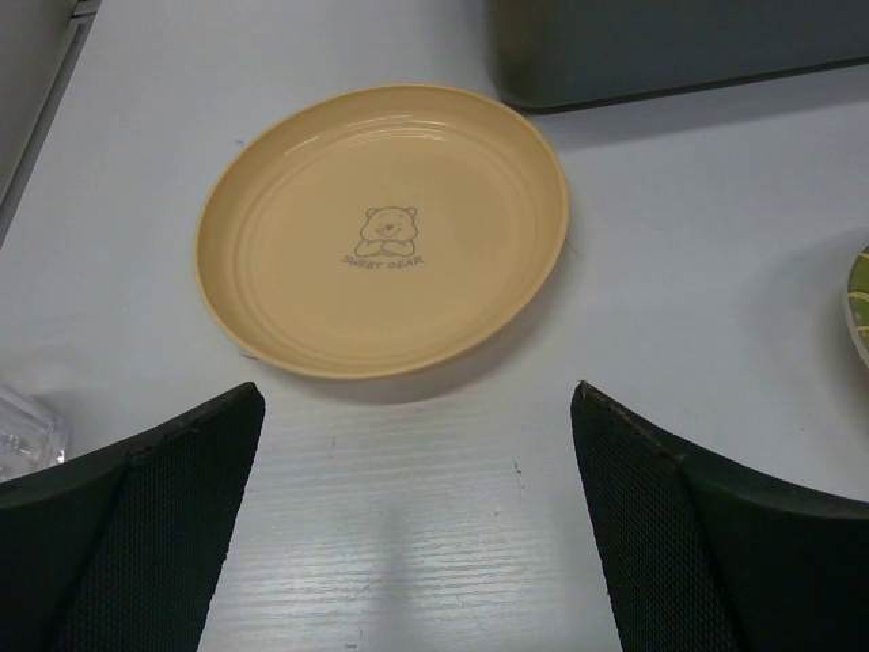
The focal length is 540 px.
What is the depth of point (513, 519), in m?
0.219
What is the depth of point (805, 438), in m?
0.220
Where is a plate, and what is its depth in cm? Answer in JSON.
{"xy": [390, 223], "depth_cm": 30.1}
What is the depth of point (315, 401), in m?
0.257
